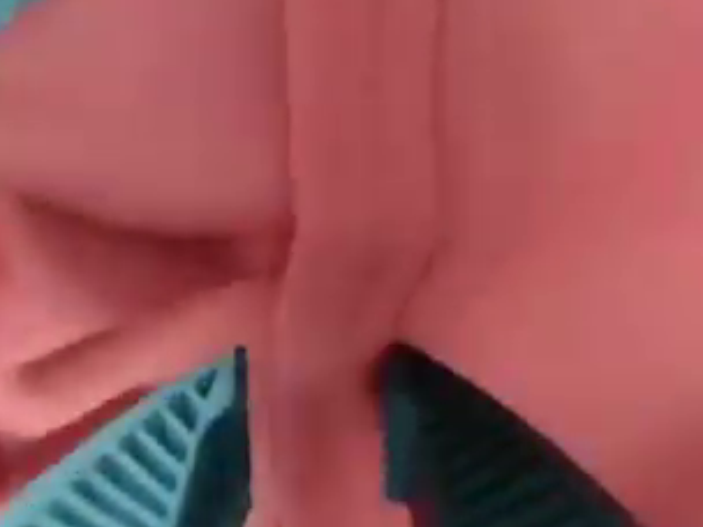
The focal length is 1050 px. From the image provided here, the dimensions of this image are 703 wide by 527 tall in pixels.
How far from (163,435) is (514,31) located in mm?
65

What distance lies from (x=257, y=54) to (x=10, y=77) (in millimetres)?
32

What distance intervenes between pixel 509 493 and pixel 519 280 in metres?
0.047

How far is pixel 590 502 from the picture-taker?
0.342 feet

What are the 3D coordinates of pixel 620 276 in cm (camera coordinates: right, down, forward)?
(3.7, 0.2, 14.7)

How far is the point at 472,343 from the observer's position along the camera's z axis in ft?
0.496

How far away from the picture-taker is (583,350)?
15.2cm

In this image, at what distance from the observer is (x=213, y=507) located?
4.41 inches

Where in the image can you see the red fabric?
(343, 123)

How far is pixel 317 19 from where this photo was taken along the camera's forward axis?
5.01 inches

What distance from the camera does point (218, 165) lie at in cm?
13.6

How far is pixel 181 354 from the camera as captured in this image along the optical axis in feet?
0.454

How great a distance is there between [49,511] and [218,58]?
2.36 inches

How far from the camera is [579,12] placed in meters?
0.132

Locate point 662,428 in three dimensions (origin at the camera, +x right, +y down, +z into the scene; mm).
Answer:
(46, 24, 158)
